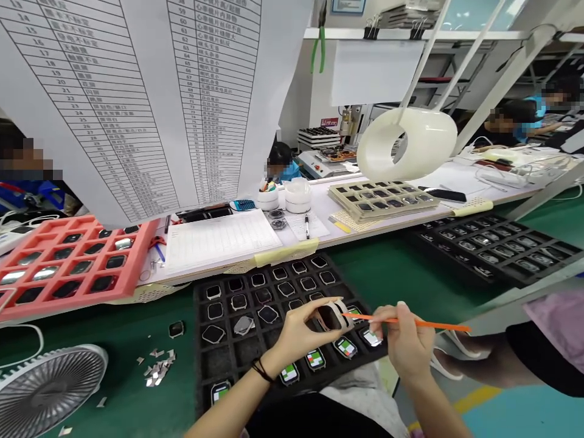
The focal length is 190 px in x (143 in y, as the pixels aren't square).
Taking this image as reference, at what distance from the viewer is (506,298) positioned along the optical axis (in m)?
0.683

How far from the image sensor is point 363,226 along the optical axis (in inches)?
24.07

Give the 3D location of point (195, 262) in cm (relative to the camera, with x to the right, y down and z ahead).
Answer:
(-24.6, 14.8, 48.8)

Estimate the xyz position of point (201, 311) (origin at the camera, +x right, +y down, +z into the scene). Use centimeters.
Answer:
(-24.3, 32.9, 50.9)

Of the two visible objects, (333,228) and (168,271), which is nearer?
(168,271)

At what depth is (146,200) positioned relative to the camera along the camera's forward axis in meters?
0.225

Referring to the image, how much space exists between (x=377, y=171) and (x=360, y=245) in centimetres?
51.4

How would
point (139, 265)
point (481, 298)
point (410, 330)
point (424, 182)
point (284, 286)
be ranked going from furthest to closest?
1. point (424, 182)
2. point (481, 298)
3. point (284, 286)
4. point (139, 265)
5. point (410, 330)

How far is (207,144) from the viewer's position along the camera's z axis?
22.2 cm

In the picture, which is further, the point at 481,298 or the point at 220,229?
the point at 481,298

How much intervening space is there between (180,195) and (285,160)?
0.896m

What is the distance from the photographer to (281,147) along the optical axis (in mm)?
1021

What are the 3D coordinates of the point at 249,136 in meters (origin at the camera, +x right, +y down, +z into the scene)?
(-0.051, -0.131, 0.231)

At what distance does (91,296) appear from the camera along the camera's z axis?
1.278 feet

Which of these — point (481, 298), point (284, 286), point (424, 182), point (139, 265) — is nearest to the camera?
point (139, 265)

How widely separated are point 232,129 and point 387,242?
0.765m

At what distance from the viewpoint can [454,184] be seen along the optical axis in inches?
32.65

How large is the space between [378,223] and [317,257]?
246 millimetres

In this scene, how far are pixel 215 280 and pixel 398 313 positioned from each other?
520 millimetres

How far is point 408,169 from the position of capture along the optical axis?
0.882ft

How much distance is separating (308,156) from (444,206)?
0.974 metres

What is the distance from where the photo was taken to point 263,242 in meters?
0.548

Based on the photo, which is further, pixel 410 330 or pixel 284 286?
pixel 284 286
